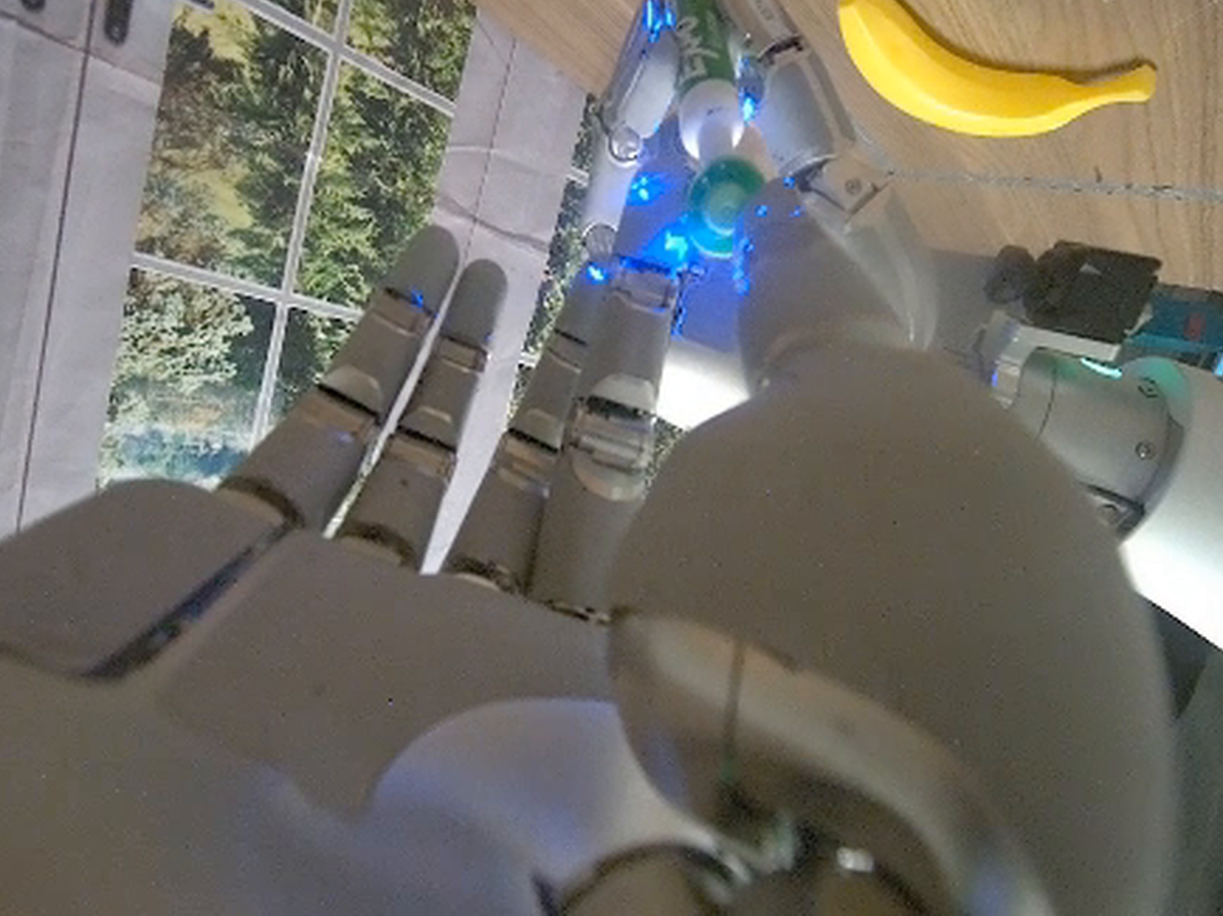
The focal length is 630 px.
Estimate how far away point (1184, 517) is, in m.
0.203
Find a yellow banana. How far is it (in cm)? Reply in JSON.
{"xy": [993, 88], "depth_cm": 38.2}
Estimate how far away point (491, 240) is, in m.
0.662
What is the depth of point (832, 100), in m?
0.176
